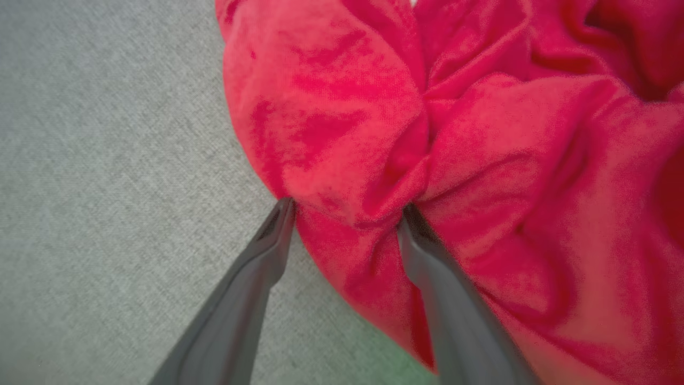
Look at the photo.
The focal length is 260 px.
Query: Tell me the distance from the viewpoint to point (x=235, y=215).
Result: I'd estimate 99 mm.
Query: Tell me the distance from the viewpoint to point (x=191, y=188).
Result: I'd estimate 99 mm.
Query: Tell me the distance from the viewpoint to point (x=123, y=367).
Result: I'd estimate 102 mm.
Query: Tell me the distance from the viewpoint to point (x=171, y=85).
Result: I'd estimate 100 mm.
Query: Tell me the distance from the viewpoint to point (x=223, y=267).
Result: I'd estimate 99 mm.
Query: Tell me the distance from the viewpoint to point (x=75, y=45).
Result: I'd estimate 100 mm.
